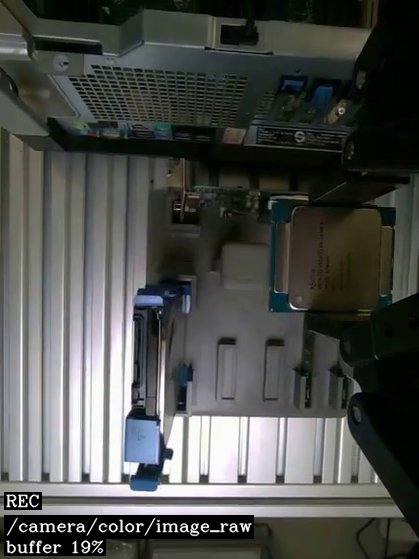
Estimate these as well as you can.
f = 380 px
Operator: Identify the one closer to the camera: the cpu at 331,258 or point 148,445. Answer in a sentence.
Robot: Weighing the cpu at 331,258 against point 148,445 for camera distance, the nearer is the cpu at 331,258.
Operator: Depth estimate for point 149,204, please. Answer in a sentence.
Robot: Looking through the camera, point 149,204 is about 36.9cm away.
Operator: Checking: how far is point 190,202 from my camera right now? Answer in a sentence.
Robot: Point 190,202 appears at a camera distance of 30.4cm.
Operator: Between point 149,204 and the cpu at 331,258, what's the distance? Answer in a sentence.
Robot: The cpu at 331,258 lies at a distance from point 149,204 of about 26.0cm.
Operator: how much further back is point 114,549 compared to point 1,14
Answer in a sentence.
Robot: Point 114,549 is more remote from the camera than point 1,14 by 91.5cm.
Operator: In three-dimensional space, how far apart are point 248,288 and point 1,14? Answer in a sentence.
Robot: In the real scene, point 248,288 and point 1,14 are separated by 19.5cm, point to point.
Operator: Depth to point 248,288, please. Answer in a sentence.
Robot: The image puts point 248,288 at a depth of 23.3cm.
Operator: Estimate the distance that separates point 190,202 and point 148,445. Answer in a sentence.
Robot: The real-world distance between point 190,202 and point 148,445 is approximately 18.0cm.
